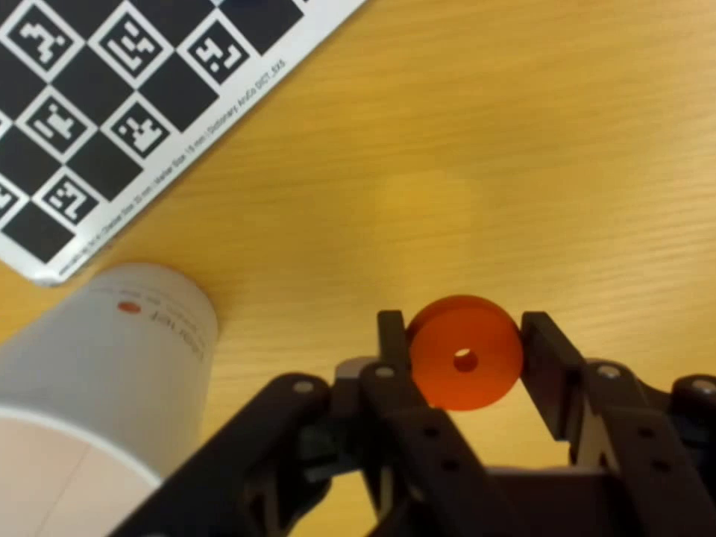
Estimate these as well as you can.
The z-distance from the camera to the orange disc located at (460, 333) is 0.16 meters.
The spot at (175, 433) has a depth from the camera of 0.16 meters.
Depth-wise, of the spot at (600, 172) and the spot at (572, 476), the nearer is the spot at (572, 476).
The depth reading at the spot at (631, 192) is 0.22 meters.
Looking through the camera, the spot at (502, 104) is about 0.20 meters away.
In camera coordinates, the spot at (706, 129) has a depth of 0.21 meters.
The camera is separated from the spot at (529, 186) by 0.22 meters.
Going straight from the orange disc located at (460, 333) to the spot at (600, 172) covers 0.10 meters.
